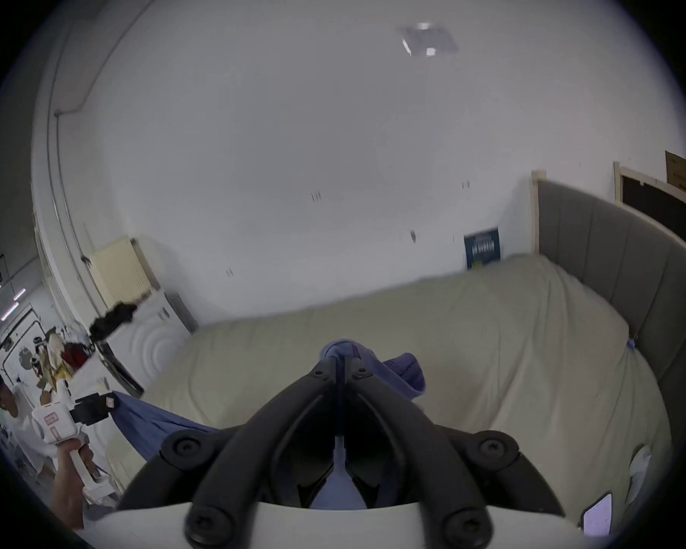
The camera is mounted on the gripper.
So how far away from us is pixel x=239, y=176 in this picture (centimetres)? 85.8
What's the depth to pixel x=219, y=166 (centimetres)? 84.2
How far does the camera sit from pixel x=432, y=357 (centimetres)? 54.5
